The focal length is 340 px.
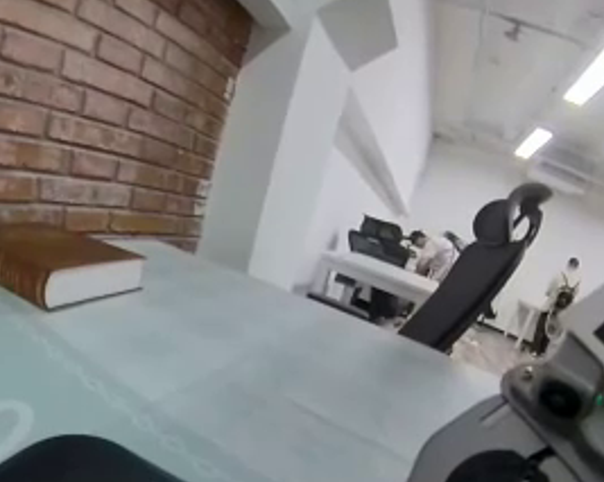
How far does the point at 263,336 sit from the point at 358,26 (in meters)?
1.068

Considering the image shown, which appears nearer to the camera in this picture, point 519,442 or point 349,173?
point 519,442

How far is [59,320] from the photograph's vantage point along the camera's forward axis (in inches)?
10.82

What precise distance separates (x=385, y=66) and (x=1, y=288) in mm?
2183

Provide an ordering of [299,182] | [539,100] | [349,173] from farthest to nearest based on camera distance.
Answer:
1. [539,100]
2. [349,173]
3. [299,182]

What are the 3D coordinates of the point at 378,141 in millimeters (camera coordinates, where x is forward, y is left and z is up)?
(2261, -498, 652)

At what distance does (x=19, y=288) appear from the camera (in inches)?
11.26

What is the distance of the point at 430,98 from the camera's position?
166.41 inches

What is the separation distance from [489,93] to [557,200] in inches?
81.48

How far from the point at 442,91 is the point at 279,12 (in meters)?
4.257

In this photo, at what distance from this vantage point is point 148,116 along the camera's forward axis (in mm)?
750

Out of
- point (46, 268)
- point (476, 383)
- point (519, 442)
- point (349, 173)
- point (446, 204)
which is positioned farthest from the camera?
point (446, 204)

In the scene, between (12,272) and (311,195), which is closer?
(12,272)

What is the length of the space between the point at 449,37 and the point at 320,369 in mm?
3912

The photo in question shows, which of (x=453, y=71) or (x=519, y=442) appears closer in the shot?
(x=519, y=442)

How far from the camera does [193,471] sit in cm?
15.8

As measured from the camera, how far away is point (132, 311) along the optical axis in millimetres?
350

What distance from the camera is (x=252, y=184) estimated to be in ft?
3.250

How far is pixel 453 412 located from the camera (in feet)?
1.132

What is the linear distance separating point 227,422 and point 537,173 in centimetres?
605.6

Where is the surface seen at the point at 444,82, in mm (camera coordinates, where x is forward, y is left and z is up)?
(4187, -1774, 2016)

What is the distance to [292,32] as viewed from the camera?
3.141 feet

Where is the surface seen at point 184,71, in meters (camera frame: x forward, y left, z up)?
(0.814, 0.278, 0.436)
